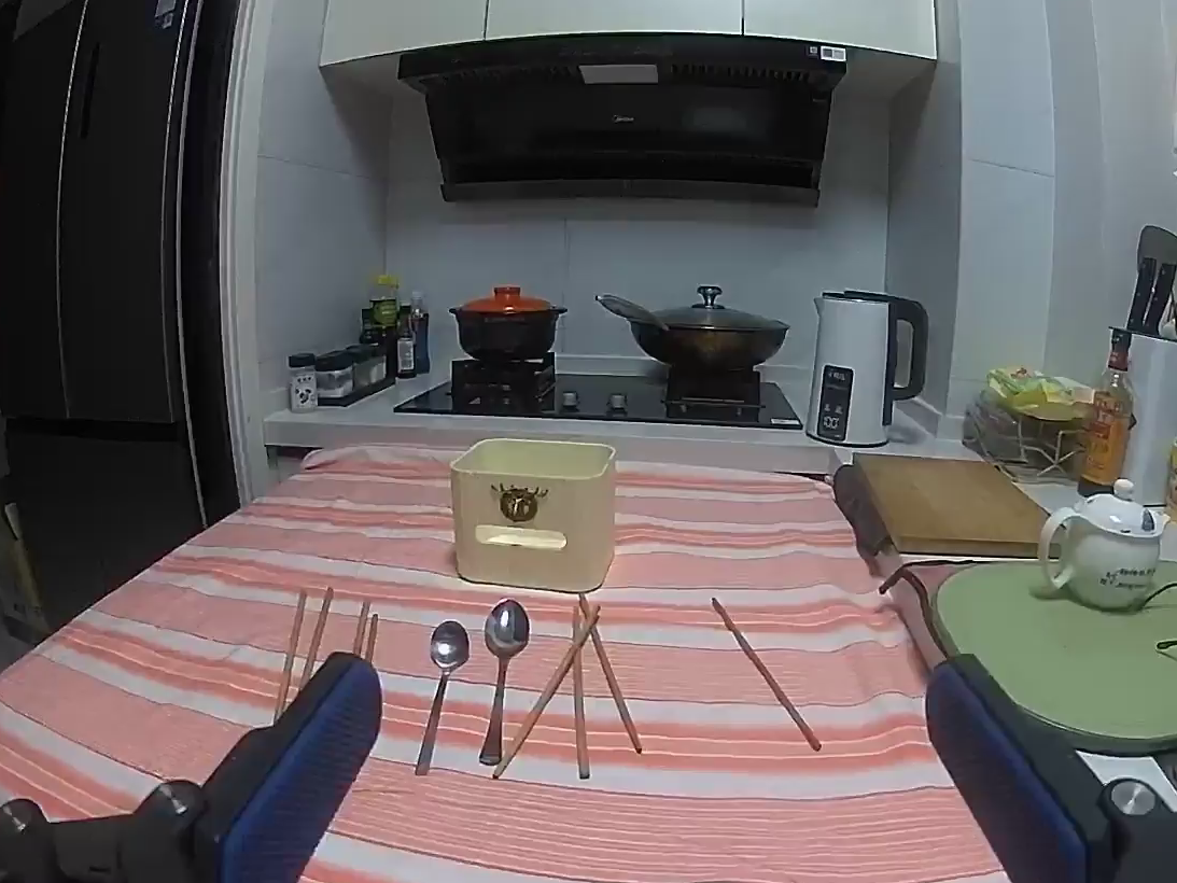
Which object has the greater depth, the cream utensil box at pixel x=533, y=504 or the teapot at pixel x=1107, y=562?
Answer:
The cream utensil box.
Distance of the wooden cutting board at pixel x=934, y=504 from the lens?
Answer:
28.7 inches.
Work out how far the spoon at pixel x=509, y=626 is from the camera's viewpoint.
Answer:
22.7 inches.
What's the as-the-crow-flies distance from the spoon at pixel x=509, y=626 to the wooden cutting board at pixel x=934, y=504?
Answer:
19.5 inches.
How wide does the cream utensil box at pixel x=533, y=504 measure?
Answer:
6.6 inches.
